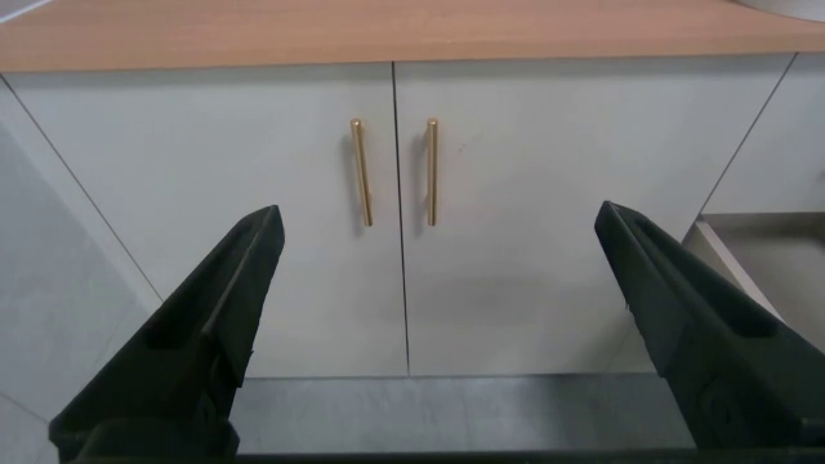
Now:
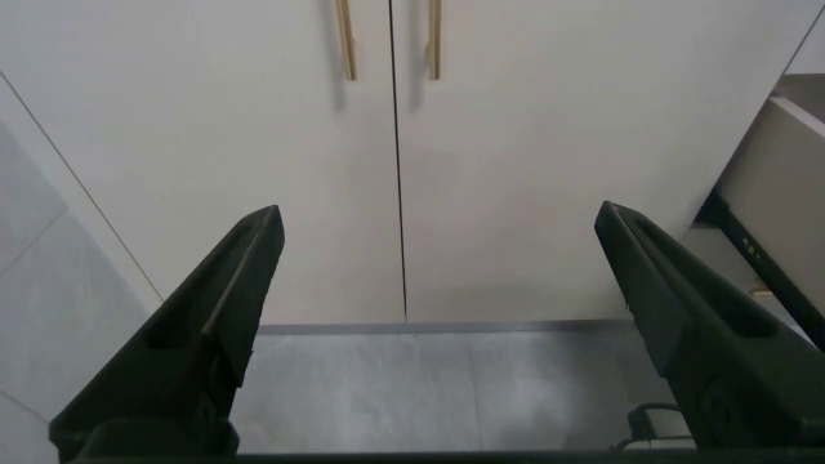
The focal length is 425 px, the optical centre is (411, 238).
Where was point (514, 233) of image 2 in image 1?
[498, 313]
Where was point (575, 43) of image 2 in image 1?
[541, 195]
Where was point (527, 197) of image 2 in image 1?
[508, 289]
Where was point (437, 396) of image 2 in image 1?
[434, 435]
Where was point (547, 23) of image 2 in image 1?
[518, 184]
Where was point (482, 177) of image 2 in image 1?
[471, 276]
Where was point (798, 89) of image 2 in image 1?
[718, 218]
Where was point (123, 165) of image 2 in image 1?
[182, 269]
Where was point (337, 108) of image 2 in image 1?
[355, 234]
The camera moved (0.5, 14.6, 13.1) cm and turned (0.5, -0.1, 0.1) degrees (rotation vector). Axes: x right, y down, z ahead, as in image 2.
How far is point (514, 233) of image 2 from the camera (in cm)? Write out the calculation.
Match in image 1: (498, 313)
Lens distortion: small
Without the rotation = (498, 313) rotated by (-0.5, 0.1, -0.1) degrees = (499, 317)
Disparity in y = 317 − 233 = 84 px
Pixels from centre = 317 − 238 = 79 px
Depth = (focal length × move down − pixels from centre × move ahead) ÷ disparity = (425 × 14.6 − 79 × 13.1) ÷ 84 = (6205 − 1034.9) ÷ 84 = 5170.1 ÷ 84 = 61.5 cm
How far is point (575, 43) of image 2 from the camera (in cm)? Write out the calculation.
Match in image 1: (541, 195)
Lens distortion: small
Without the rotation = (541, 195) rotated by (-0.5, 0.1, -0.1) degrees = (542, 198)
Disparity in y = 198 − 43 = 155 px
Pixels from centre = 198 − 238 = -40 px
Depth = (focal length × move down − pixels from centre × move ahead) ÷ disparity = (425 × 14.6 − (-40) × 13.1) ÷ 155 = (6205 − (-524)) ÷ 155 = 6729 ÷ 155 = 43.4 cm
